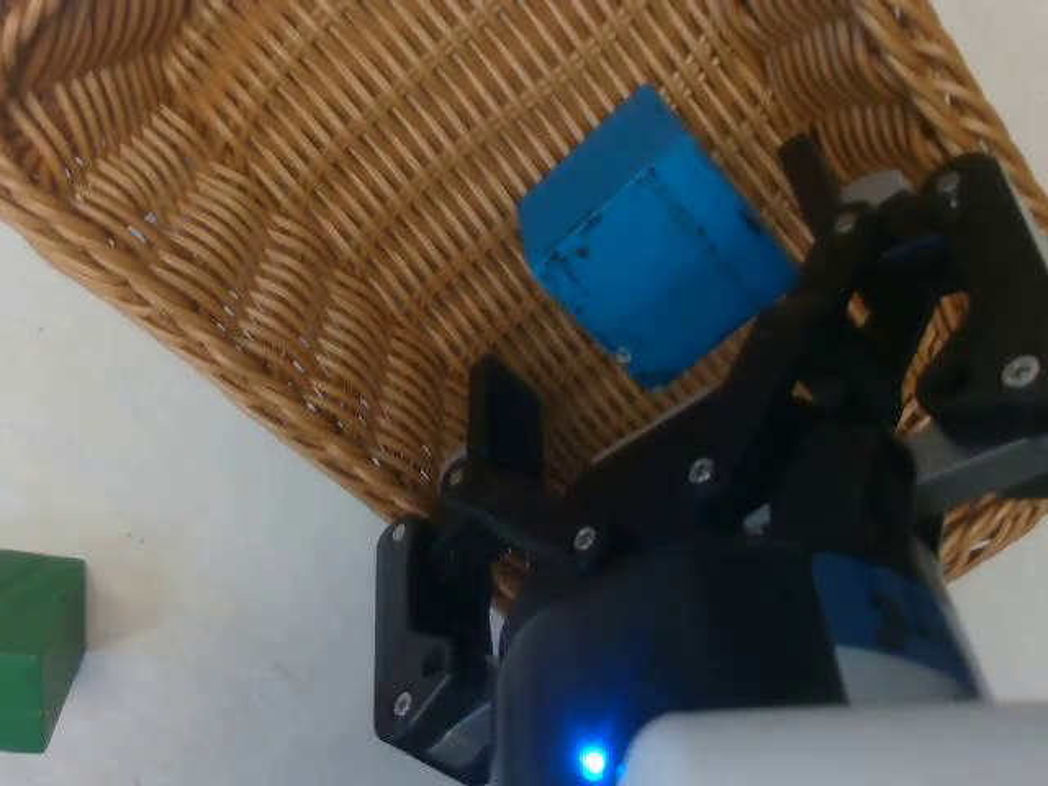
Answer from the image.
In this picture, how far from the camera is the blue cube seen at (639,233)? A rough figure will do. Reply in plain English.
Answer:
Measured from the camera, the blue cube seen at (639,233) is 0.24 m away.
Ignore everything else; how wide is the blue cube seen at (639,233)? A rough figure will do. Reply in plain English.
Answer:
Measured across, the blue cube seen at (639,233) comes to 0.05 m.
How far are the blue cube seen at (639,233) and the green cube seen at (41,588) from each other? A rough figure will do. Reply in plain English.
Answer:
The vector from the blue cube seen at (639,233) to the green cube seen at (41,588) has a length of 0.25 m.
